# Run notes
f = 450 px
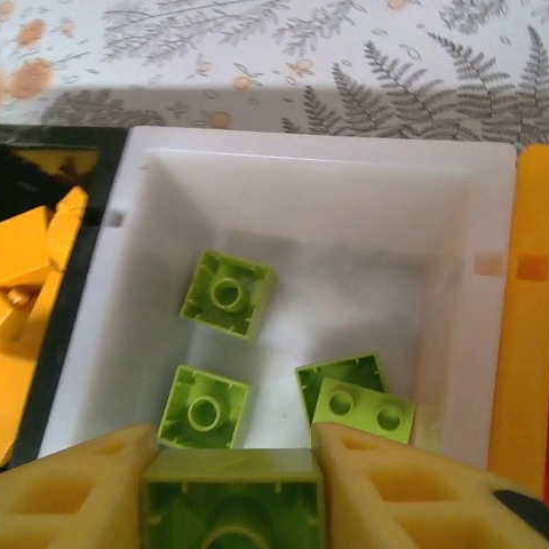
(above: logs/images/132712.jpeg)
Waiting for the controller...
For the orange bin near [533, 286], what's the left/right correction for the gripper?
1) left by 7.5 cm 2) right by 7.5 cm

2

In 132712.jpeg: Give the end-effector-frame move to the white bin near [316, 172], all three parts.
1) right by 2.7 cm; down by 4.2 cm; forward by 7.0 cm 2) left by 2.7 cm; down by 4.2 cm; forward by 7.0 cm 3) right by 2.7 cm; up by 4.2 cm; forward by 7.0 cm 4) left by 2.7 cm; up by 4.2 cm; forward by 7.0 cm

3

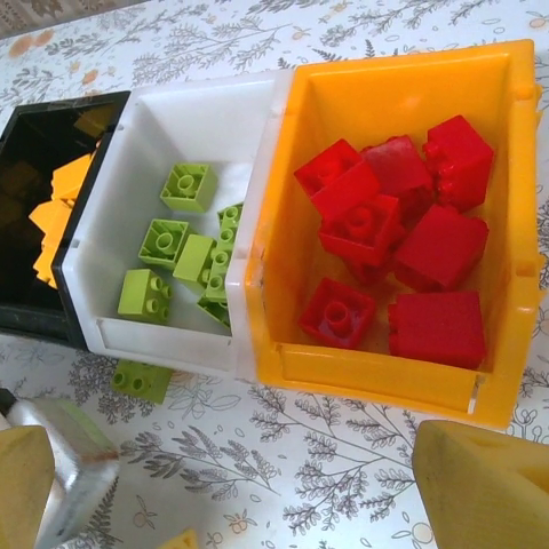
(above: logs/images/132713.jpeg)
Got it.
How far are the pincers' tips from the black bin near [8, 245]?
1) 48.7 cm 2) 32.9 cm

2

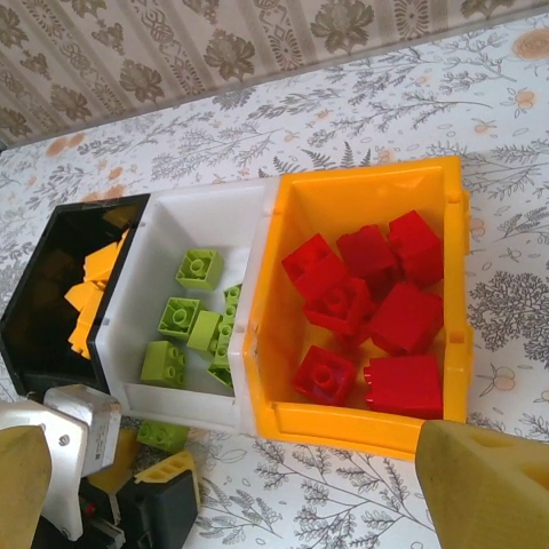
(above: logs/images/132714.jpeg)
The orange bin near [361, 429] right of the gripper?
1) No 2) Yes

2

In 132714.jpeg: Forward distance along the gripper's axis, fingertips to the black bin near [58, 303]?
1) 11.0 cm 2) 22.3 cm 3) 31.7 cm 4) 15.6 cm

3

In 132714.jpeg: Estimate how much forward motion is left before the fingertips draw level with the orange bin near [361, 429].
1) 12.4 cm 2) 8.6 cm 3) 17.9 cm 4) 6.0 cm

1

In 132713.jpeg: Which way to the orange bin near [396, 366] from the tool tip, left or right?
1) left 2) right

2

